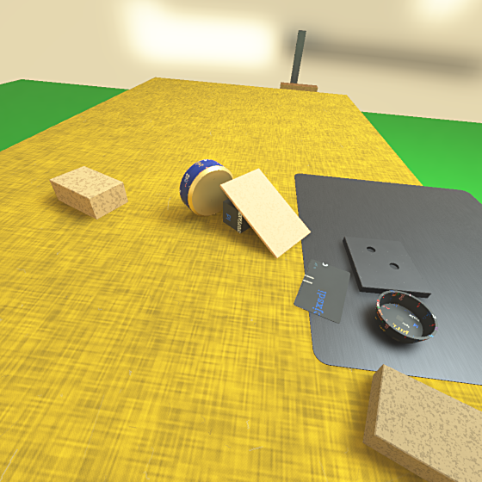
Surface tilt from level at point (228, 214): 90°
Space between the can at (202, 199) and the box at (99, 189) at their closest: 3.9 inches
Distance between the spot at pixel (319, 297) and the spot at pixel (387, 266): 4.4 inches
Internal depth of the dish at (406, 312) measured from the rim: 0.6 inches
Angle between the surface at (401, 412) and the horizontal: 0°
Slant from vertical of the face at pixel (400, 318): 90°
